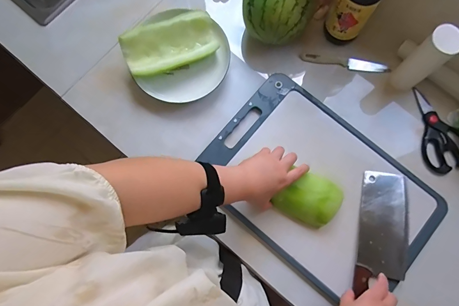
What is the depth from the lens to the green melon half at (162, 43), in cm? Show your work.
Edge pixels: (123, 57), (212, 29)
Physical span parallel to the image plane: about 18.0 cm
Span in pixels = sqrt((212 - 123)^2 + (57 - 29)^2) = 93 px
Focal length: about 300 px
Distance = focal length * physical span / span in pixels = 300 * 18.0 / 93 = 58.1 cm
